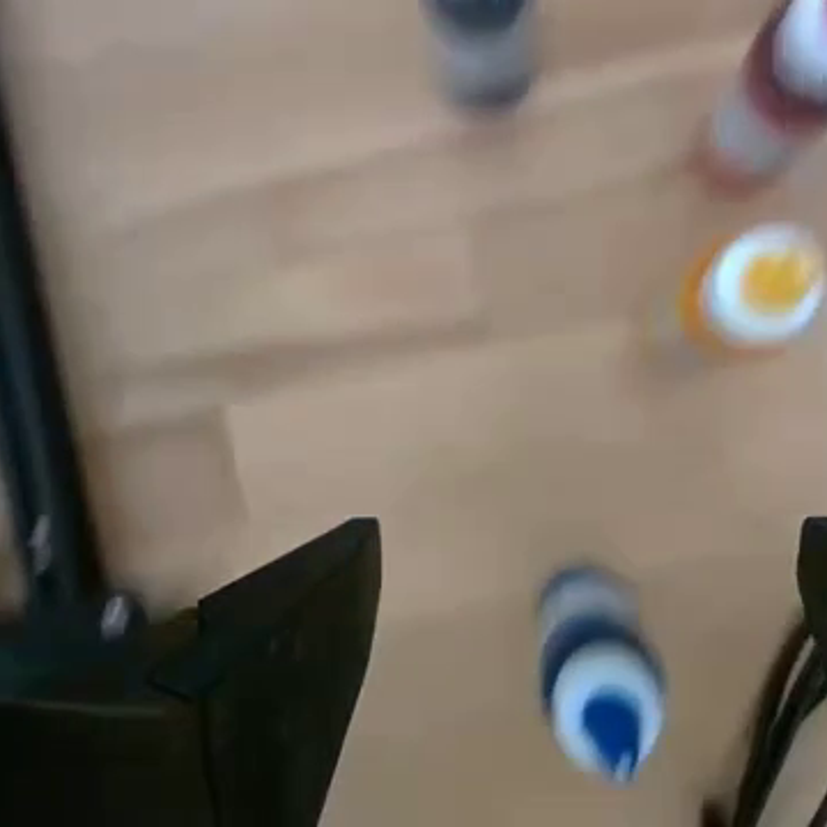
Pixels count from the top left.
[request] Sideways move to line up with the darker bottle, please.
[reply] Left 1.5 cm.
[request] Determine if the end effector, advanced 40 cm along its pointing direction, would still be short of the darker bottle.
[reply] No.
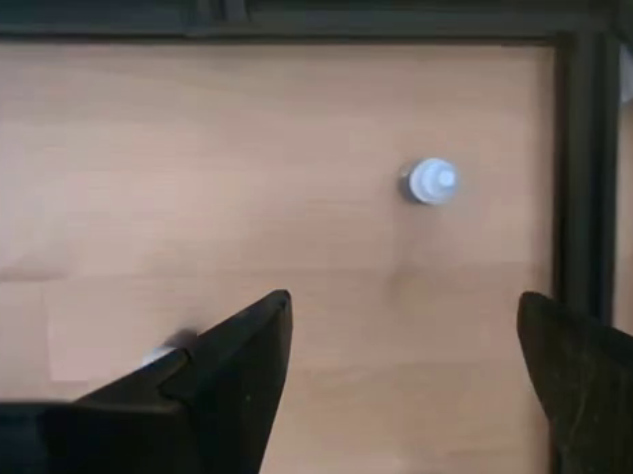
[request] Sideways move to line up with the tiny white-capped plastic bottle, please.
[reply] Right 1.3 cm.
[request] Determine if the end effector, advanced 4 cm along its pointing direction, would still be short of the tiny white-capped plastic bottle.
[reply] Yes.
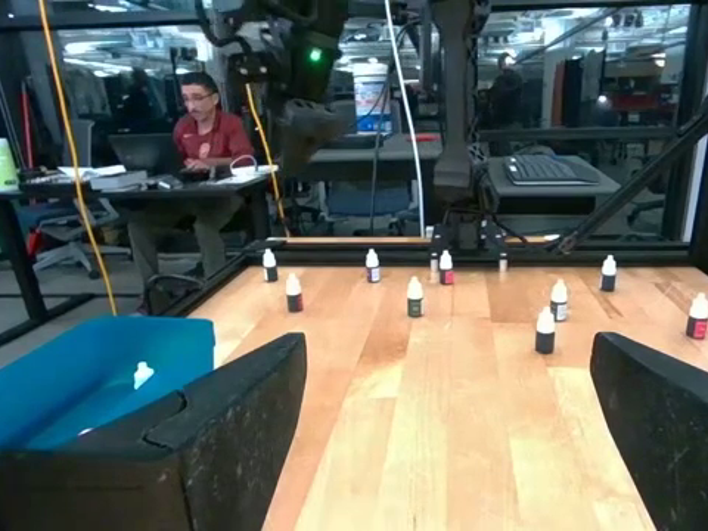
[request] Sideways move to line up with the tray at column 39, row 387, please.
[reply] Left 31.1 cm.
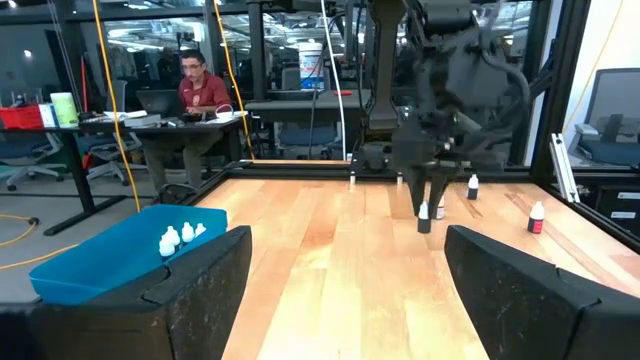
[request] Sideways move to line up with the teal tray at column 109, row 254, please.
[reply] Left 28.7 cm.
